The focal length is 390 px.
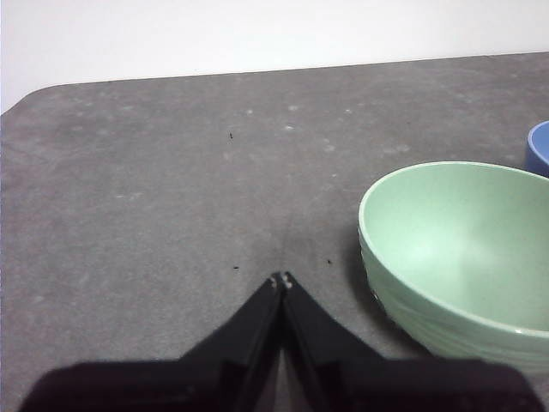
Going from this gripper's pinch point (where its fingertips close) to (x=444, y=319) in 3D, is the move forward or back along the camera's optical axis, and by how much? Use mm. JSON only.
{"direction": "forward", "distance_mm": 58}

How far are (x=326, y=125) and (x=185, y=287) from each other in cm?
32.7

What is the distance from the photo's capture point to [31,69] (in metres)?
0.707

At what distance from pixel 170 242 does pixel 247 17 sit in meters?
0.522

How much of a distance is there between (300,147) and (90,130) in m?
0.301

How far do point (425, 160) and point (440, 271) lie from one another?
0.631 feet

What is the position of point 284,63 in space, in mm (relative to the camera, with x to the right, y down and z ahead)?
(6, -278, 760)

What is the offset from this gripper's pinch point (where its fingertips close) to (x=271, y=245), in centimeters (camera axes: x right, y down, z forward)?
(-0.9, 0.4, 20.9)

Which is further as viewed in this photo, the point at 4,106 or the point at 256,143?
the point at 4,106

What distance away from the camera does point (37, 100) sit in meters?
0.663

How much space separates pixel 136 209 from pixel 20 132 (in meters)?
0.300

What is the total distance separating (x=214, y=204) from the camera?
386mm

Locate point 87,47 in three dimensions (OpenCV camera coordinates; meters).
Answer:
(-0.347, -0.284, 0.700)

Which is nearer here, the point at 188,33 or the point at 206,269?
the point at 206,269

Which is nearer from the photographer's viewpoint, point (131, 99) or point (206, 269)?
point (206, 269)

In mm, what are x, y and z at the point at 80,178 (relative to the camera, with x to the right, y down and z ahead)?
(-224, -31, 436)

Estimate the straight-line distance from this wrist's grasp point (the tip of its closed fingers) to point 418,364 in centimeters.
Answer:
6.9

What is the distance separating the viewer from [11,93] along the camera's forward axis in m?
0.724

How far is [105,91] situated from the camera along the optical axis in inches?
27.16

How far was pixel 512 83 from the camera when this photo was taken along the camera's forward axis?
64.6 cm

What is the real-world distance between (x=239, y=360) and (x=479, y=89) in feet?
2.218

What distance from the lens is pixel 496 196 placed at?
28.1cm

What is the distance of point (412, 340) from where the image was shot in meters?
0.253

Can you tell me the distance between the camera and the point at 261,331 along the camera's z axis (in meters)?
0.090

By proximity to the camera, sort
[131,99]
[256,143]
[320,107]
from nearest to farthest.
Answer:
[256,143], [320,107], [131,99]

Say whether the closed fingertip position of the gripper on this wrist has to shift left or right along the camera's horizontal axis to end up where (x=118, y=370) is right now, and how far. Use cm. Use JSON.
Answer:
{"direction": "left", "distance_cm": 2.4}

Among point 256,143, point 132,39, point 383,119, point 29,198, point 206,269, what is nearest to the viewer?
point 206,269
